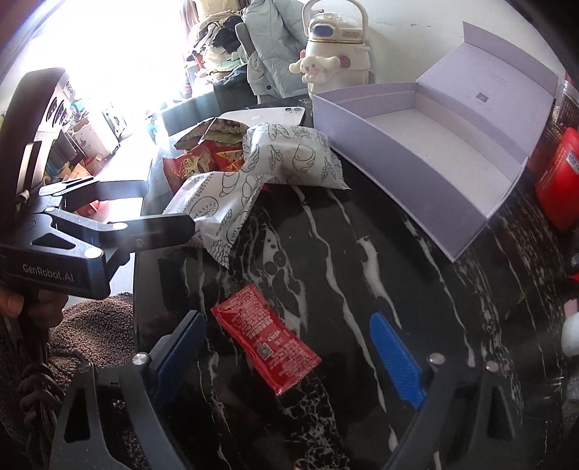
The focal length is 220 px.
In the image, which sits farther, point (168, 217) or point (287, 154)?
point (287, 154)

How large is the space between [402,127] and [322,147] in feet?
0.561

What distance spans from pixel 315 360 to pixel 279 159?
16.0 cm

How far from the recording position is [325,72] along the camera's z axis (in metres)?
0.226

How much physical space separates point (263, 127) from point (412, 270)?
0.614 ft

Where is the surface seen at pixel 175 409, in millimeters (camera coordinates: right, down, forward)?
(-87, 123, 122)

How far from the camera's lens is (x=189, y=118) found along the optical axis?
2.870ft

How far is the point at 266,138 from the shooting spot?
0.180 meters

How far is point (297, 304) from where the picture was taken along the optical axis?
0.157 metres

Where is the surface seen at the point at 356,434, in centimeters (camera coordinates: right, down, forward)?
(4.5, 12.2, 10.4)

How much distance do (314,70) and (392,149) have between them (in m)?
0.182

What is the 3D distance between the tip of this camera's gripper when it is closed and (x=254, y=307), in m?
0.034

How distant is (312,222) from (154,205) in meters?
0.198

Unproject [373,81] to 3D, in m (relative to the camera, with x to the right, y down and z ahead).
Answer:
(0.379, -0.739, 0.713)

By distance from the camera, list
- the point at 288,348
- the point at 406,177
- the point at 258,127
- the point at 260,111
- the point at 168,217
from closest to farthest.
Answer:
1. the point at 168,217
2. the point at 288,348
3. the point at 406,177
4. the point at 258,127
5. the point at 260,111

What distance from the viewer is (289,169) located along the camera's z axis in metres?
0.190

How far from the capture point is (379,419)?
0.351ft

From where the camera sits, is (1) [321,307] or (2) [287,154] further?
(2) [287,154]

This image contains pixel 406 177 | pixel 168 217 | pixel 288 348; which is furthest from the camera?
pixel 406 177

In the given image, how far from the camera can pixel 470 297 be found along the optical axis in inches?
5.39

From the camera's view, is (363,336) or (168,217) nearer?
(168,217)

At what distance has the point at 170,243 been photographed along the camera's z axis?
0.111m

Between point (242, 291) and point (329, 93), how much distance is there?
0.245 m

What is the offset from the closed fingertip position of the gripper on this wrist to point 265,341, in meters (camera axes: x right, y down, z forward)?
(-0.016, 0.024, 0.009)

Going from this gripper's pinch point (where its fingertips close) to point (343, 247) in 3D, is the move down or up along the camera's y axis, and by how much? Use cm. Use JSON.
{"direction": "up", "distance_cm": 3.9}

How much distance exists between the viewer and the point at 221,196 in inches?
6.64

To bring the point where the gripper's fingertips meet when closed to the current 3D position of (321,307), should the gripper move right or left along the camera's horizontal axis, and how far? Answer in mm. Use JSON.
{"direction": "right", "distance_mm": 23}
